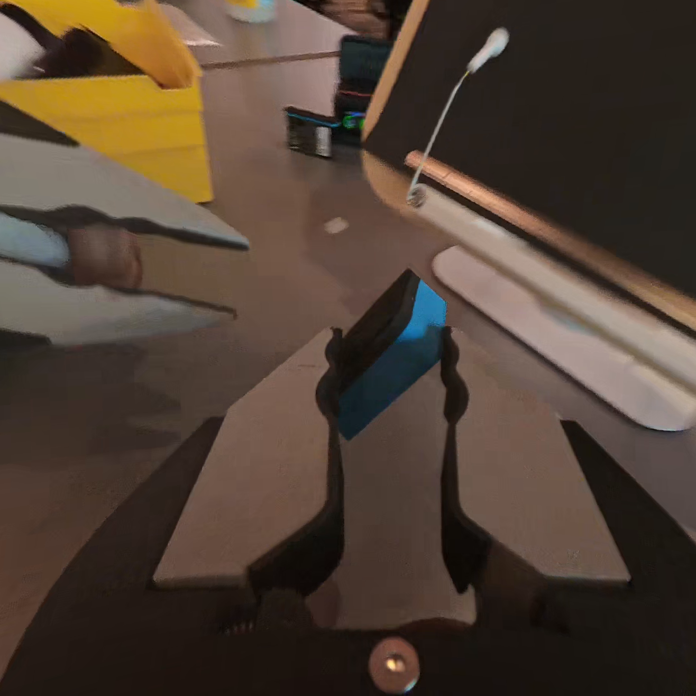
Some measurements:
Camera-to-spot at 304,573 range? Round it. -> Looks like 7 cm.
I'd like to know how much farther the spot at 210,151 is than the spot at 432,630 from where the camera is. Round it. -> It's 29 cm farther away.
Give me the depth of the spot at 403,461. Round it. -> The camera is 24 cm from the spot at 403,461.
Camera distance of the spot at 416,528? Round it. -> It's roughly 22 cm from the lens.
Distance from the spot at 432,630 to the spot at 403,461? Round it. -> roughly 9 cm
